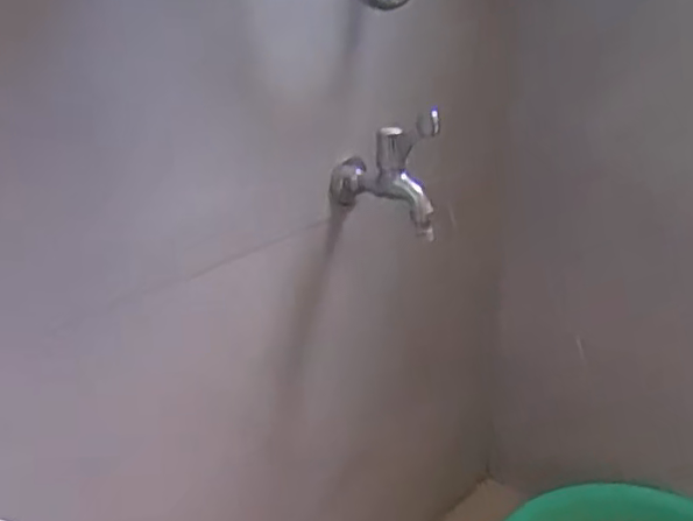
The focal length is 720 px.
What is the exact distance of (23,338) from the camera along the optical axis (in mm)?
524

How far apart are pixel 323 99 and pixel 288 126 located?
0.04 meters

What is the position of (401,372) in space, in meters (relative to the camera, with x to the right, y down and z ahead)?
(0.068, 0.141, 0.876)

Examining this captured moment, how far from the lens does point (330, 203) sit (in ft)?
2.34

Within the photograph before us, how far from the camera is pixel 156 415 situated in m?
0.60

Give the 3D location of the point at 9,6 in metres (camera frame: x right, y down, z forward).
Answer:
(-0.195, -0.144, 0.451)

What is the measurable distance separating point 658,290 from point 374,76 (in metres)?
0.47

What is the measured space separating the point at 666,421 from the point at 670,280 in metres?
0.18

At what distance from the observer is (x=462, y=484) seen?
0.96 meters

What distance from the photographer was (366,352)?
2.756 ft

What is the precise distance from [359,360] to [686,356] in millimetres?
416

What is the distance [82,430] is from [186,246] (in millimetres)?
169

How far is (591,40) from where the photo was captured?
2.634 ft

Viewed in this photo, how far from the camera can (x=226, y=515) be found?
65.1 centimetres

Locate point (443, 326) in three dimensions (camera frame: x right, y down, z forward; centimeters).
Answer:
(11.9, 8.5, 87.6)

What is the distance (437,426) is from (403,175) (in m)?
0.39

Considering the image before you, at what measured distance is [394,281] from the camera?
81.7 cm

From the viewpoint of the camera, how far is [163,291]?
59.2cm
